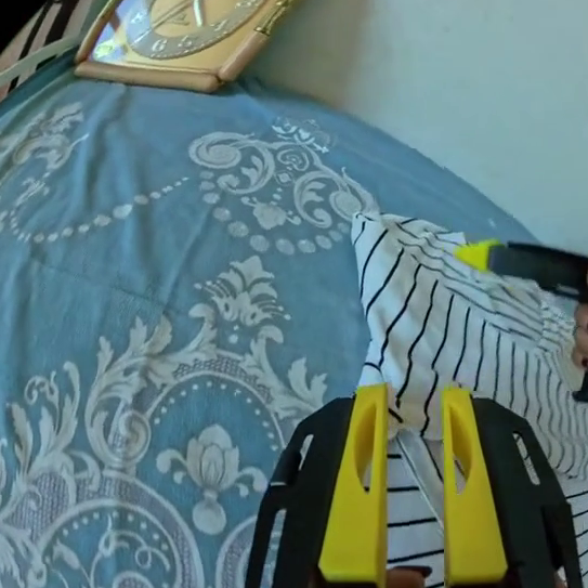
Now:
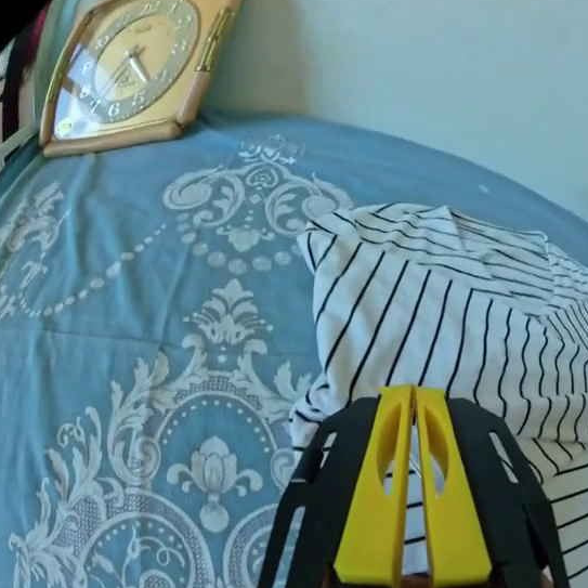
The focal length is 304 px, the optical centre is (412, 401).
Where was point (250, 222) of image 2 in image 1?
[277, 200]
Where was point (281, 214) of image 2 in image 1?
[308, 201]
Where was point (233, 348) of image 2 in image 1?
[247, 329]
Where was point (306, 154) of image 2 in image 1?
[338, 147]
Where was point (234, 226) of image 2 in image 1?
[260, 200]
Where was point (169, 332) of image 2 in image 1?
[176, 296]
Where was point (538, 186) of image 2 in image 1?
[538, 230]
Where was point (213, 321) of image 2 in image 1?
[228, 295]
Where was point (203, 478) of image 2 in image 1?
[199, 470]
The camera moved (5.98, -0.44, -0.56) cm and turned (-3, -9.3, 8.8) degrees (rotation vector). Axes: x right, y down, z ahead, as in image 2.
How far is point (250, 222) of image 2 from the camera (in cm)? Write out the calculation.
Match in image 1: (277, 200)
Lens distortion: too large to triangulate
Estimated depth ~ 32.7 cm
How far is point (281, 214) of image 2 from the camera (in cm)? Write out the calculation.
Match in image 1: (308, 201)
Lens distortion: too large to triangulate
Estimated depth ~ 35.1 cm
